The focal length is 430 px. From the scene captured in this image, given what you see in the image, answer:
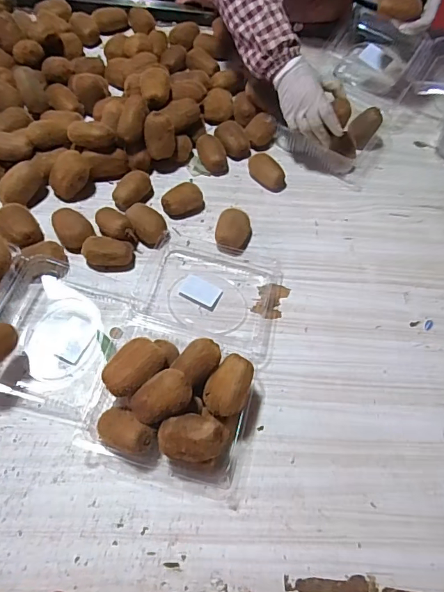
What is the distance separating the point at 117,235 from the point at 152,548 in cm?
42.4

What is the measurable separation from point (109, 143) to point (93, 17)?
402 millimetres

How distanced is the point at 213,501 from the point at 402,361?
0.333m

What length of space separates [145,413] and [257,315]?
0.233m

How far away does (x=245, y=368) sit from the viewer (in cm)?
52.3

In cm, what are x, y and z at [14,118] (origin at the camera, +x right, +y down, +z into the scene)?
(-36.8, -31.4, 75.9)

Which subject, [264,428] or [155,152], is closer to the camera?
[264,428]

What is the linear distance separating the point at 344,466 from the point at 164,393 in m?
0.261

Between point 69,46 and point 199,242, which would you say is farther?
point 69,46

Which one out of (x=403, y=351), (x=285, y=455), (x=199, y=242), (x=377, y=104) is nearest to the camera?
(x=285, y=455)

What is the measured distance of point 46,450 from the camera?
549 millimetres

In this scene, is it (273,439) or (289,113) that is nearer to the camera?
(273,439)

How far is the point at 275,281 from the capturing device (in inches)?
26.61

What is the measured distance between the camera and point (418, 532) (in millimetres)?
530

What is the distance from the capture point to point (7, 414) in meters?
0.563

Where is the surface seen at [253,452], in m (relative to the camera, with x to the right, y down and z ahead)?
(0.042, 0.205, 0.562)

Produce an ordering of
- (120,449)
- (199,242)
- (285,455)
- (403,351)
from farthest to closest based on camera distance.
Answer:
(199,242) > (403,351) > (285,455) > (120,449)

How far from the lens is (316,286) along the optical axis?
0.681 metres

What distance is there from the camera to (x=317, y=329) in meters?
0.648

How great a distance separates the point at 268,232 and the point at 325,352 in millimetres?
224

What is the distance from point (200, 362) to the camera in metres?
0.526

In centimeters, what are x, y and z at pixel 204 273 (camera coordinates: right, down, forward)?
(-2.7, -3.6, 67.6)

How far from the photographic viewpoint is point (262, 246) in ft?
2.335
